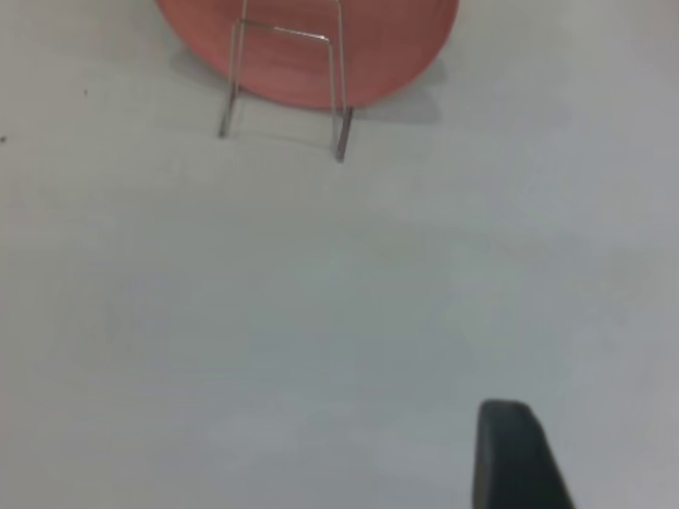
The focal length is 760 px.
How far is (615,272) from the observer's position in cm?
50.6

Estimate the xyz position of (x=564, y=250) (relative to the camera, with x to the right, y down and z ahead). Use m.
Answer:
(0.149, -0.003, 0.512)

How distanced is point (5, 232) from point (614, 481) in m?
0.395

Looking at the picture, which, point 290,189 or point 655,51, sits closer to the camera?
point 290,189

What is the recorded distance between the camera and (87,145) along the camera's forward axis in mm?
525

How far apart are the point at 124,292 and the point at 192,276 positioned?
4.2 cm

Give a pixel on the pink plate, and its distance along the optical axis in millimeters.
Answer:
(305,19), 536 millimeters

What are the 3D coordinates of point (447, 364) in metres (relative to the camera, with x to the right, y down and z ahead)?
(0.065, 0.067, 0.463)

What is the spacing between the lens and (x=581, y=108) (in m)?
0.578

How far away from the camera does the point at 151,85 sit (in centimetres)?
55.8

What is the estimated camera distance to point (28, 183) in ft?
1.659

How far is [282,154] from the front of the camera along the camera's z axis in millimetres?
535

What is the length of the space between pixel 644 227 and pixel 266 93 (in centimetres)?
27.6

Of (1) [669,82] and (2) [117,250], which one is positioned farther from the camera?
(1) [669,82]

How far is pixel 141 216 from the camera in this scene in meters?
0.500

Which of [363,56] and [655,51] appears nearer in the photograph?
[363,56]

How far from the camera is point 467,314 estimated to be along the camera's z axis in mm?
482

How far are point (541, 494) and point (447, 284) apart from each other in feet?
1.308
